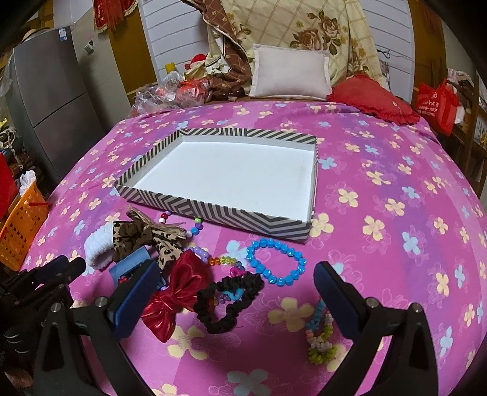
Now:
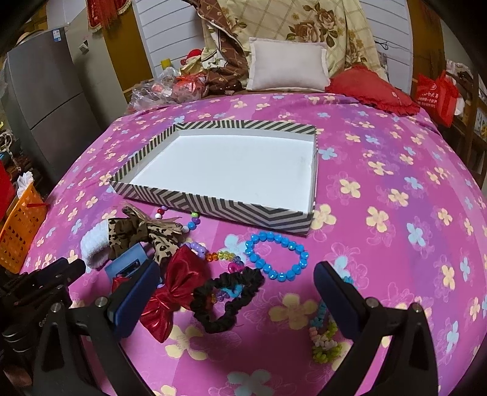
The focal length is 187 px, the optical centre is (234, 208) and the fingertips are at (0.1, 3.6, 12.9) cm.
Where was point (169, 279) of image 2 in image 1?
[173, 282]
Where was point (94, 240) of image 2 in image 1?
[98, 241]
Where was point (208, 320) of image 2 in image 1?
[210, 321]
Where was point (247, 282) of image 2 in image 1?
[248, 286]
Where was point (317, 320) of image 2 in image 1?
[313, 323]
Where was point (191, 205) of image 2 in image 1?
[195, 211]
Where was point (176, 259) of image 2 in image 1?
[180, 262]
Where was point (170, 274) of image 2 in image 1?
[174, 277]
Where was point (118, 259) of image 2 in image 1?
[122, 262]
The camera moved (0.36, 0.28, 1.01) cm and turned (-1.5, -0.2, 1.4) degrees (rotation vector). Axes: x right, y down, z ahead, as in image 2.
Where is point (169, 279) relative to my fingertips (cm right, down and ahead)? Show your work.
Match in image 1: (173, 282)
Lens distortion: small
Corrected for the turn = (173, 282) rotated by (1.5, 0.2, -1.4) degrees = (176, 278)
Parallax in x = 176 − 169 = 7 px, too small to triangulate
Depth ≈ 16.5 cm
Right of the camera ≈ -6.4 cm
Down from the camera ≈ 7.0 cm
From the fingertips = (right, down, depth) − fingertips = (-6.4, 7.0, 16.5) − (0.1, 3.6, 12.9) = (-6.5, 3.4, 3.6) cm
Is that point where the fingertips would close? no
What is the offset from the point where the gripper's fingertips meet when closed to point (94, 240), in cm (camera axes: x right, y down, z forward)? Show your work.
Match in image 1: (98, 241)
Lens distortion: too large to triangulate
Depth ≈ 20.6 cm
Right of the camera ≈ -19.9 cm
Down from the camera ≈ 4.5 cm
From the fingertips = (right, down, depth) − fingertips = (-19.9, 4.5, 20.6) − (0.1, 3.6, 12.9) = (-20.0, 0.9, 7.7) cm
Is that point where the fingertips would close? no
